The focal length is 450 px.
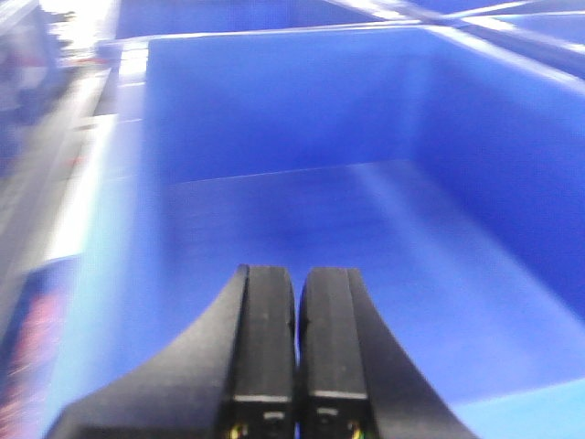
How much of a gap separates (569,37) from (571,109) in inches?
13.54

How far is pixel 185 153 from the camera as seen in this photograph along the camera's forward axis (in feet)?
1.618

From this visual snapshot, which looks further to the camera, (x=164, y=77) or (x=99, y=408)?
(x=164, y=77)

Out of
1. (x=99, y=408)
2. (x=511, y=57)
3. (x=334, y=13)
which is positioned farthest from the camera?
(x=334, y=13)

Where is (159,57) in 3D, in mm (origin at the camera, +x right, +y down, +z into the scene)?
(-116, -135, 431)

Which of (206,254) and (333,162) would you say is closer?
(206,254)

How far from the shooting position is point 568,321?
0.349 meters

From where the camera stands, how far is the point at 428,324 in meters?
0.347

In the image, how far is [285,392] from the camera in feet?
0.247

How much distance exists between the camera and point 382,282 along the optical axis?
386mm

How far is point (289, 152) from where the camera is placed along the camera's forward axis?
1.722ft

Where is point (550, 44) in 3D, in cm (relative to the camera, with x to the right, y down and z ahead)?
(24.8, -14.3, 41.9)

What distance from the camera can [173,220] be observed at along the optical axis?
1.490 ft

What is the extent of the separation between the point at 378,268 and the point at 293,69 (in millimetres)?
222

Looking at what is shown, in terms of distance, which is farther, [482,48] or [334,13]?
[334,13]

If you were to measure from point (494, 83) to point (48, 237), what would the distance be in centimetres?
45.8

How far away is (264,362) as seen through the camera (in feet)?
0.270

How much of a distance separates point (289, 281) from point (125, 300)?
0.106 m

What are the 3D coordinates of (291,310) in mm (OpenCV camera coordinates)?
(2, 24, 98)

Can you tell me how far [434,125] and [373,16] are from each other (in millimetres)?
218

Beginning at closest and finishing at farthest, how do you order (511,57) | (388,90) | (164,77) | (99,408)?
(99,408), (511,57), (164,77), (388,90)

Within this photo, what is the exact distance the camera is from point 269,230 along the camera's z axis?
17.56 inches

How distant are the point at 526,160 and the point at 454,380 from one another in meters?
0.183
